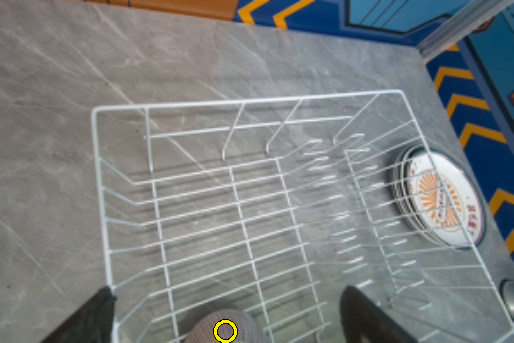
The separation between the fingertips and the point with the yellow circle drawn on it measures eight inches.
